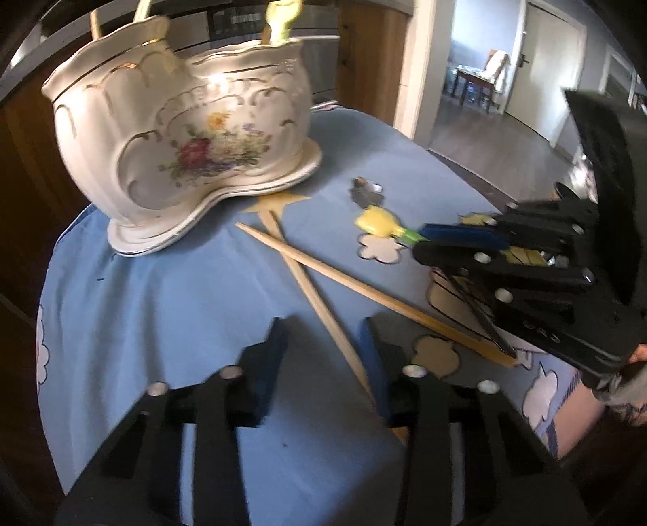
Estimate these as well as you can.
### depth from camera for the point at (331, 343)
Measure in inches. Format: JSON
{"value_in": 4.9}

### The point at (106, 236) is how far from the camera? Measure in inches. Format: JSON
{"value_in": 6.2}

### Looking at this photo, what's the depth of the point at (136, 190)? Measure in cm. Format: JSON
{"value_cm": 10.5}

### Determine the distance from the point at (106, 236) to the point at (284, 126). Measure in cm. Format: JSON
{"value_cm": 17.7}

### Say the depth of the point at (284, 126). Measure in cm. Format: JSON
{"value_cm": 13.3}

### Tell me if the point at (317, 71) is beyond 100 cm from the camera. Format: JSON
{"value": false}

